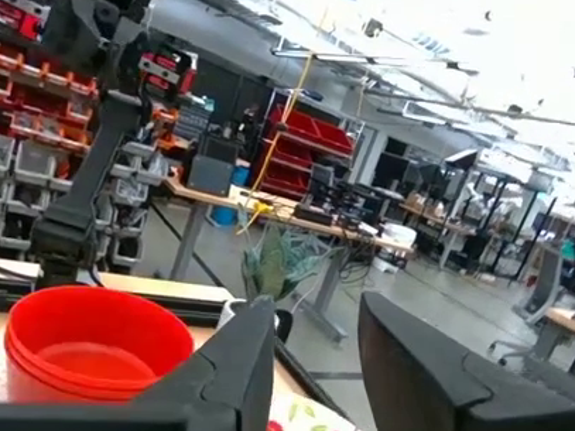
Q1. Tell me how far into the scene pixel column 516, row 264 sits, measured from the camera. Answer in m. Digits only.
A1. 5.69

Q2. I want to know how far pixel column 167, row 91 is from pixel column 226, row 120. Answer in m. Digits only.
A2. 4.76

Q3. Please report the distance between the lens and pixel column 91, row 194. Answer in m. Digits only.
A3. 0.66

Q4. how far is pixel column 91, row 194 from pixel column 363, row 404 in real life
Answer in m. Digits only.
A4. 2.21

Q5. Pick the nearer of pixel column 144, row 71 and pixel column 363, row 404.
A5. pixel column 144, row 71

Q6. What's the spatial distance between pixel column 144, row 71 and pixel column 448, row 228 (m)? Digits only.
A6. 5.77

